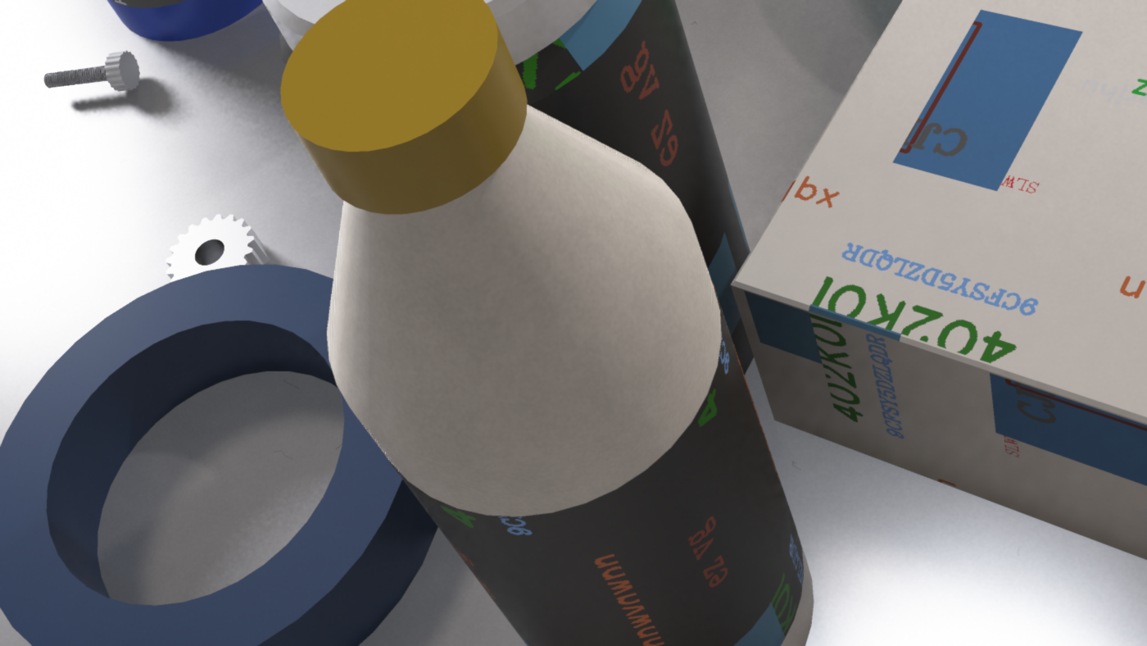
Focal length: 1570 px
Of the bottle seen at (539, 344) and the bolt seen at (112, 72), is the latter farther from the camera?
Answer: yes
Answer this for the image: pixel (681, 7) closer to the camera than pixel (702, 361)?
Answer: no
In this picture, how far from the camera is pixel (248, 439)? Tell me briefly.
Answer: About 15.7in.
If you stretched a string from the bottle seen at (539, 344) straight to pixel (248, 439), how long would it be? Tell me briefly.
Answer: approx 7.7in
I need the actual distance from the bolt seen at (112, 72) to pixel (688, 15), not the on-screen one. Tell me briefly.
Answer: Estimated: 7.0in.
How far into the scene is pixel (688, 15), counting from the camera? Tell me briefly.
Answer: Somewhere near 17.3in.
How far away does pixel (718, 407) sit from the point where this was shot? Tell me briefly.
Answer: 9.9in, roughly.
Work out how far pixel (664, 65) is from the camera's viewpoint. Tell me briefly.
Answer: Looks like 11.3in.
